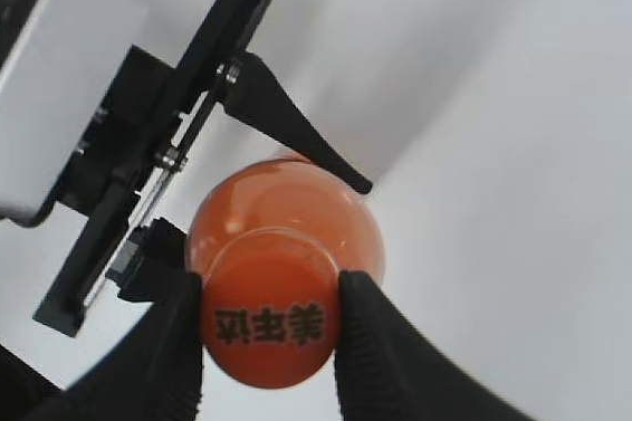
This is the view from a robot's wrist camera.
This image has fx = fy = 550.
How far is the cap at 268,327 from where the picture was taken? About 11.1 centimeters
